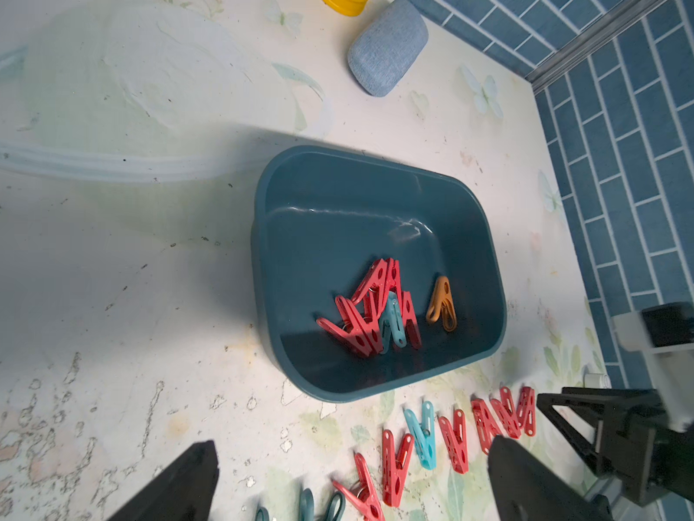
Comparing the point at (85, 165) and the point at (368, 48), the more distant object is the point at (368, 48).
Comparing the point at (599, 159) and the point at (275, 150), the more distant object is the point at (599, 159).
Comparing the point at (366, 364) and the point at (693, 172), the more distant object is the point at (693, 172).
Relative to the camera, the point at (142, 289) sits at a depth of 194 millimeters.
